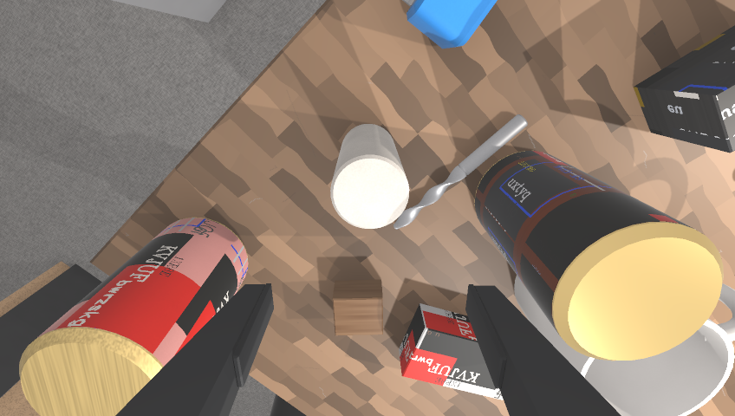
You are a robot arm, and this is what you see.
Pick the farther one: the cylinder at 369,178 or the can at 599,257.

The cylinder.

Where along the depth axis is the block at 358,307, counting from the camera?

0.26m.

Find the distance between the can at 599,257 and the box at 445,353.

0.16m.

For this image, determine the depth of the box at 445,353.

0.27m.

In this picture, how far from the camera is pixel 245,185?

0.25m.

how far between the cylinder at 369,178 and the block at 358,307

0.13m.

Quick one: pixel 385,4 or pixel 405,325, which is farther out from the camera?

Pixel 405,325.

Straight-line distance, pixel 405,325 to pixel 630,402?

0.15m.

